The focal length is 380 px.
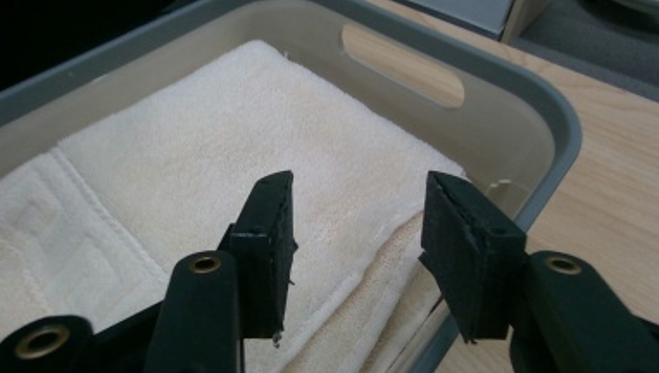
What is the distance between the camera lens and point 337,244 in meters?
0.15

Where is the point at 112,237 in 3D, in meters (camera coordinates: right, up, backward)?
(-0.084, -0.020, -0.145)

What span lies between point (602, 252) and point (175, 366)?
0.757 feet

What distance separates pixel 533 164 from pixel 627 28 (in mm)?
1629

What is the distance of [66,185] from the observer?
0.16 meters

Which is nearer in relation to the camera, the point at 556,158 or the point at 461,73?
the point at 556,158

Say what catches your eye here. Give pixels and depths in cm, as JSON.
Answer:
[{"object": "towel", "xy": [221, 133], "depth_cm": 17.1}, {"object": "bin", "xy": [558, 126], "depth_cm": 14.5}]

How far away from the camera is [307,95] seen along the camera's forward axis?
0.19 meters

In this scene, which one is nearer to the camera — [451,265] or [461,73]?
[451,265]

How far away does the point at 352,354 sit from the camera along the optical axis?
0.13m

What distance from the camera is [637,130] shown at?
0.26 metres

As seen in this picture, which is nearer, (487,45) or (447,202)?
(447,202)

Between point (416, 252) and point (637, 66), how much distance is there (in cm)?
148.8

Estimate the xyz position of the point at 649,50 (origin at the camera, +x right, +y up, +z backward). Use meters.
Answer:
(1.072, 0.454, -1.245)

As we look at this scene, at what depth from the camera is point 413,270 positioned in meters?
0.15

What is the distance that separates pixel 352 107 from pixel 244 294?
0.13m

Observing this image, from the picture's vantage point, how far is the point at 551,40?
4.268 ft

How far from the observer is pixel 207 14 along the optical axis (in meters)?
0.20
